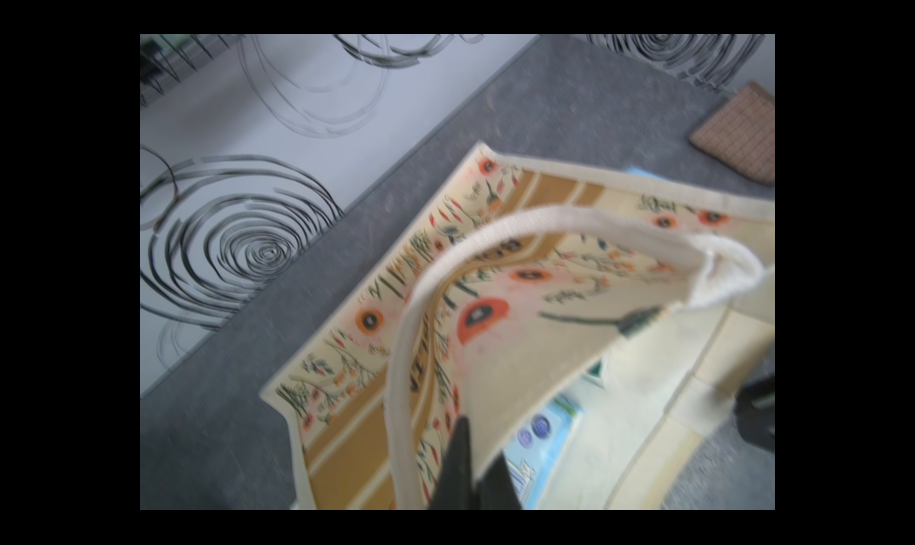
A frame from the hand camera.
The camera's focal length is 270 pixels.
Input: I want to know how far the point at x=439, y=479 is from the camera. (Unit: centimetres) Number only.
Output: 6.6
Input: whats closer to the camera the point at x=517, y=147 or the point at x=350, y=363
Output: point at x=350, y=363
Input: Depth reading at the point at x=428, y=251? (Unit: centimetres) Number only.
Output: 41.8
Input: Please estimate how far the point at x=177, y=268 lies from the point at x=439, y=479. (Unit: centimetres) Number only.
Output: 56.9
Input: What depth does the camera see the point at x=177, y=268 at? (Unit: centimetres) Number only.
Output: 44.0
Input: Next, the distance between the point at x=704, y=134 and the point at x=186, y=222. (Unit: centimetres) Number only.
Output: 77.3
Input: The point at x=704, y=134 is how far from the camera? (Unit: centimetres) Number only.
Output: 37.8
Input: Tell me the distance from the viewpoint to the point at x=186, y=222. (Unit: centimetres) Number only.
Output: 41.2
